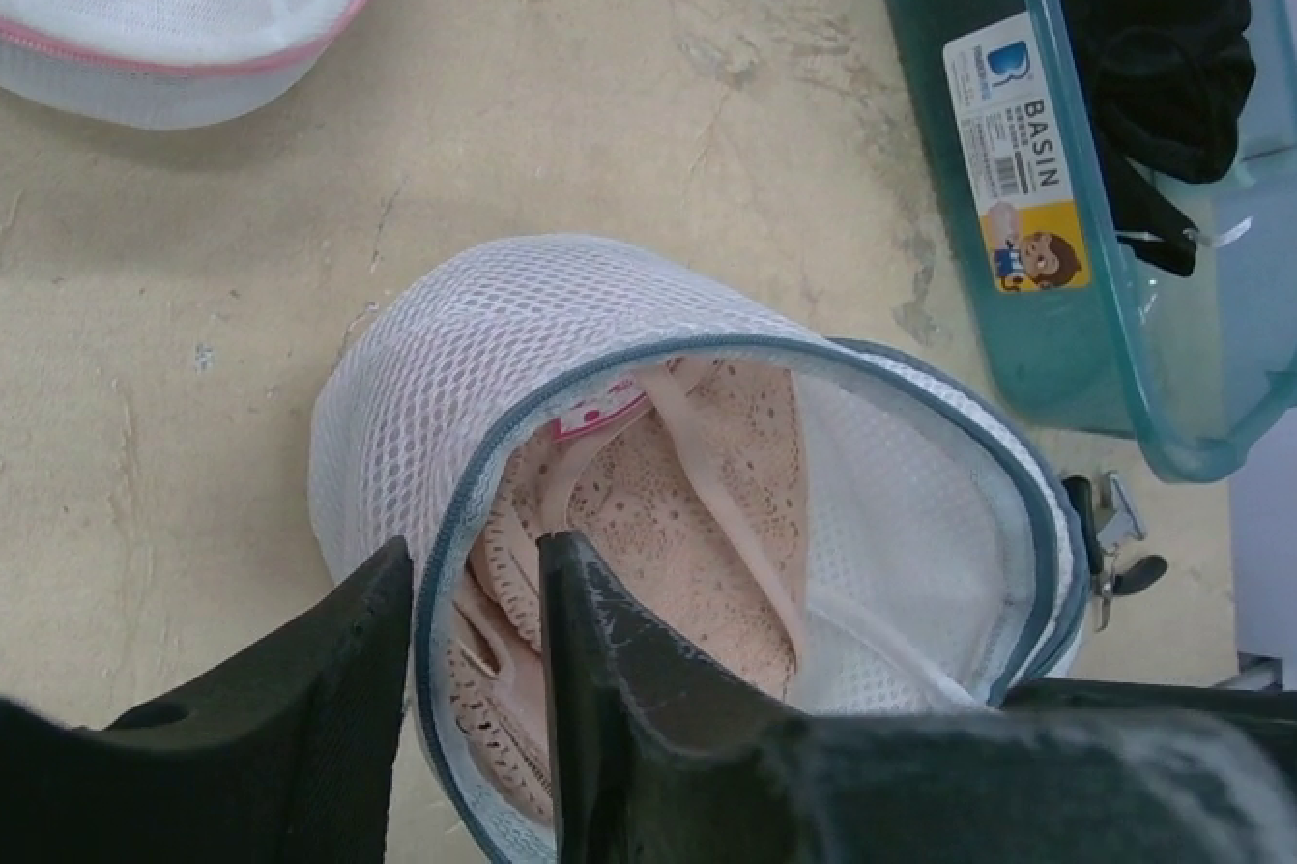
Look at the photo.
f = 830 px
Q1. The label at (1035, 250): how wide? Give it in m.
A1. 0.043 m

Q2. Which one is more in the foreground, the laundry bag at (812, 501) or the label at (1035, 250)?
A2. The laundry bag

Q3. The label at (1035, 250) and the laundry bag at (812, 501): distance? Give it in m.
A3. 0.224 m

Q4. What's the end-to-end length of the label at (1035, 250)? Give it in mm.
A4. 123 mm

